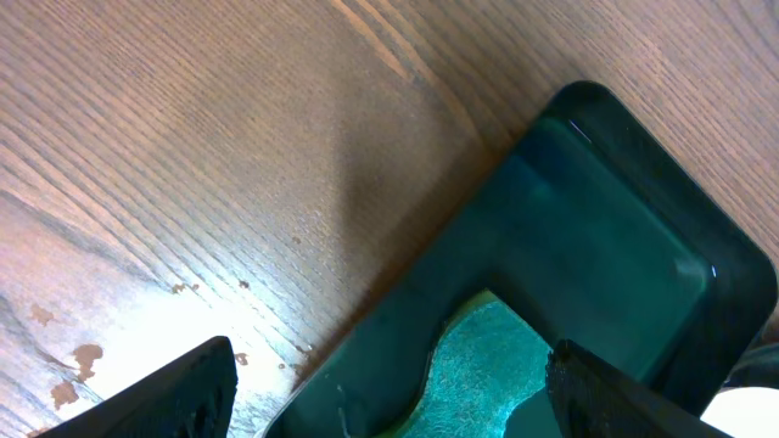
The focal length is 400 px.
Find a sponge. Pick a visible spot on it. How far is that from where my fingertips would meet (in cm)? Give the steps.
Where the fingertips would meet: at (388, 359), depth ≈ 9.5 cm
Sponge: at (475, 365), depth ≈ 21.4 cm
Forward = object depth − fingertip depth = 21.4 − 9.5 = 11.9 cm
Right of the fingertips ≈ 4.6 cm
Down from the fingertips ≈ 4.5 cm
Total distance = √(forward² + right² + down²) = √(11.9² + 4.6² + 4.5²) = 13.5 cm
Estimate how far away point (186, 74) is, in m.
0.22
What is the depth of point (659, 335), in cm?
26.3
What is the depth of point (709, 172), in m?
0.28
